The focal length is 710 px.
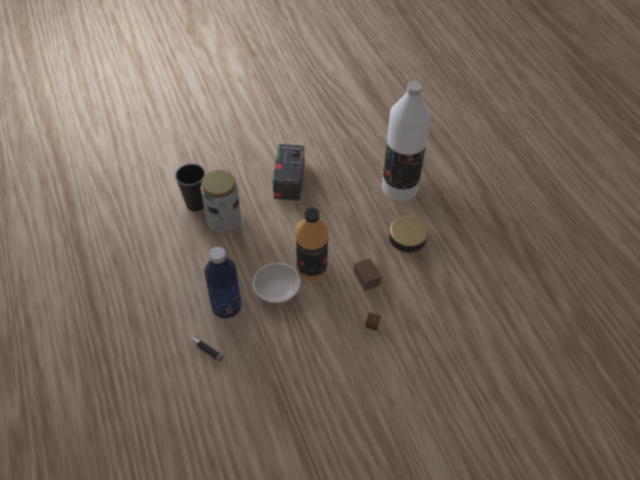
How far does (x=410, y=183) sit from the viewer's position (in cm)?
164.3

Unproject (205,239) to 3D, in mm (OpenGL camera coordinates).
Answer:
(-259, 1, -1610)

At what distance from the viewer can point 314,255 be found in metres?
1.474

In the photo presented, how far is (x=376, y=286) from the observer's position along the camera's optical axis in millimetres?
1533

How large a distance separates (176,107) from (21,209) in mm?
478

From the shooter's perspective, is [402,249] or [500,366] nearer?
[500,366]

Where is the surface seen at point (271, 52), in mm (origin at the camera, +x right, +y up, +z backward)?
(-138, 535, -2029)

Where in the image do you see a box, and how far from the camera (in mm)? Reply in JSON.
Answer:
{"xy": [289, 172], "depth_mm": 1650}

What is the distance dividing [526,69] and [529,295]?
2.524 feet

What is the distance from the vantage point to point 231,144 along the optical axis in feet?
5.901

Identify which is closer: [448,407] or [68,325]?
[448,407]

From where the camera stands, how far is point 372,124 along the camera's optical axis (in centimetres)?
184.9

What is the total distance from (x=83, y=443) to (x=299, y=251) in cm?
55.5

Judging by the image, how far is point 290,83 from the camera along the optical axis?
1.946 m

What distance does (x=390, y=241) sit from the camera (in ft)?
5.250

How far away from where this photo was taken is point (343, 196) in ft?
5.558

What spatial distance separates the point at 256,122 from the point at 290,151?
0.207 m

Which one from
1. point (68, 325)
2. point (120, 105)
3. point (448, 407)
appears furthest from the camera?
point (120, 105)
